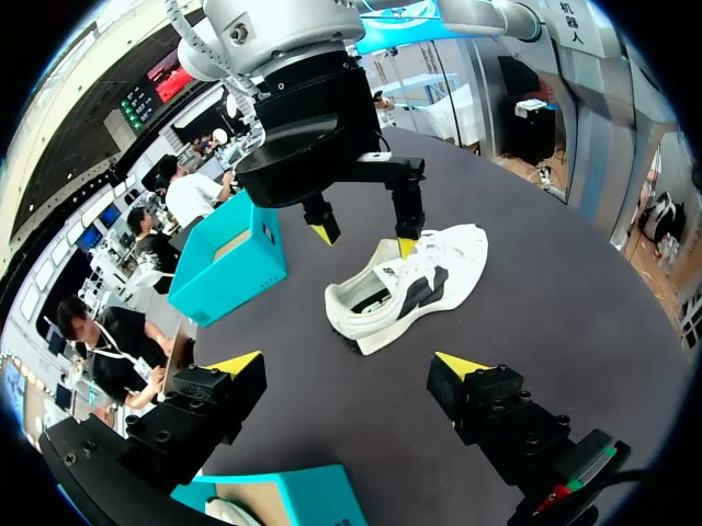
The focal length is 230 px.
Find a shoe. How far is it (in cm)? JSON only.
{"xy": [406, 285], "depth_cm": 28.7}
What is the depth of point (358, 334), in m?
0.32
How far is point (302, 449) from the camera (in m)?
0.27
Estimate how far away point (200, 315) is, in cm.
50.7
